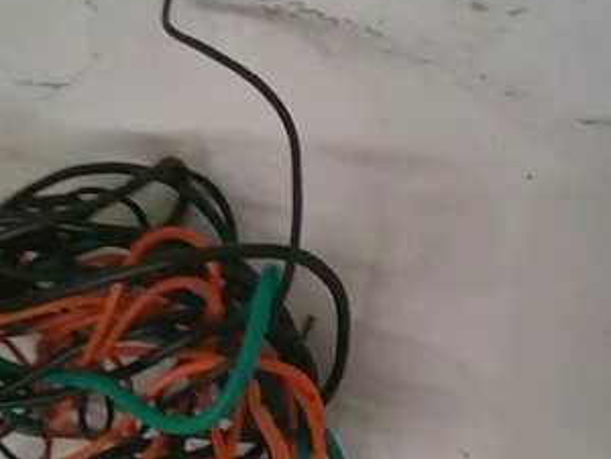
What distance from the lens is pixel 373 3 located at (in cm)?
17.1

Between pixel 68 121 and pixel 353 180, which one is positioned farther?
pixel 68 121

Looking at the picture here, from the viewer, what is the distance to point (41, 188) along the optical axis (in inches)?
7.71

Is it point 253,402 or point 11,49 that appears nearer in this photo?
point 253,402

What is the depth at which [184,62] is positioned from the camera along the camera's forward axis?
0.188m

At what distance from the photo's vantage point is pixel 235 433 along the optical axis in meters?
0.146

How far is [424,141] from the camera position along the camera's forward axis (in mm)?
163

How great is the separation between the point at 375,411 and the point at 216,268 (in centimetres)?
4.3

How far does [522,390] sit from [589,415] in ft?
0.041

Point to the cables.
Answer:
[90,372]

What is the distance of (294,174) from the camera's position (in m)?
0.171

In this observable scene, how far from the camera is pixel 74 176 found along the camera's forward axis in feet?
0.633

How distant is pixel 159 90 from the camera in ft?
0.625

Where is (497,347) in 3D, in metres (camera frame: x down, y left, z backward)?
(0.022, -0.036, -0.151)

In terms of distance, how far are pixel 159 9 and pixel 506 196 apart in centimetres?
9.3

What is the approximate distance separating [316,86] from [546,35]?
0.047 meters

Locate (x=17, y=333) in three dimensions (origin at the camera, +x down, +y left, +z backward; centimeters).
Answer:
(2.0, 5.6, -15.4)

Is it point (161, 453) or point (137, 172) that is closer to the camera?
point (161, 453)
